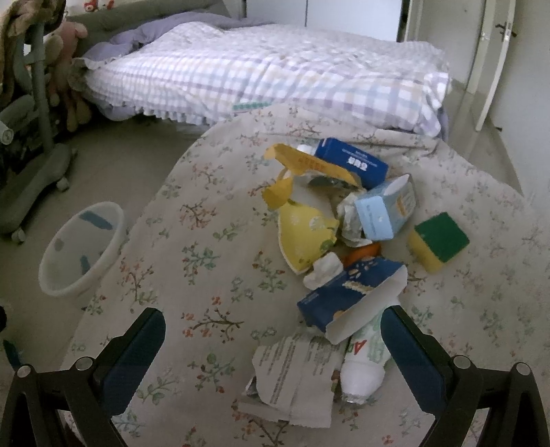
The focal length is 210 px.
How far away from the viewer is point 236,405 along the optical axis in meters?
0.15

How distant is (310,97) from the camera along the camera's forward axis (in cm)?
37.5

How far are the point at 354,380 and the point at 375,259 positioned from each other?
0.12 metres

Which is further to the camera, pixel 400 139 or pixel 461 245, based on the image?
pixel 400 139

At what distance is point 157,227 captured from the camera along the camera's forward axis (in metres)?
0.26

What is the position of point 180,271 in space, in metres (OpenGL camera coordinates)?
(-0.097, -0.046, -0.225)

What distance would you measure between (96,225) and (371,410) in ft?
1.43

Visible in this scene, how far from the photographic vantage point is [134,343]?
66 millimetres

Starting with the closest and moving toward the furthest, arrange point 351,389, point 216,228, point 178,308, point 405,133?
point 351,389 < point 178,308 < point 216,228 < point 405,133

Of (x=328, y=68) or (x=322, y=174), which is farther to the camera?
(x=328, y=68)

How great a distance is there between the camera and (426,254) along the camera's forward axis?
23.1cm

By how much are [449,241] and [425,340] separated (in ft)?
0.78

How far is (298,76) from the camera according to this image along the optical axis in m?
0.38

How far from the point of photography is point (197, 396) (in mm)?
154

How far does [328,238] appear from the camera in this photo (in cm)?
22.1

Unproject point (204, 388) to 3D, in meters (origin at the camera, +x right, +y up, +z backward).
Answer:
(-0.061, -0.143, -0.160)

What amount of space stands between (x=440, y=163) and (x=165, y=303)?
0.51m

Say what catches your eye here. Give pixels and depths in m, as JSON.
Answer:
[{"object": "printed paper", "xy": [295, 371], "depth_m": 0.169}, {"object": "green-yellow sponge", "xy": [438, 241], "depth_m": 0.231}, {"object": "dark blue box", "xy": [354, 165], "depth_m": 0.285}, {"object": "torn yellow bag", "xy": [306, 234], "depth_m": 0.223}, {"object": "light blue carton", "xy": [385, 210], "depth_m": 0.215}, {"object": "floral cloth", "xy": [206, 258], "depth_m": 0.235}]
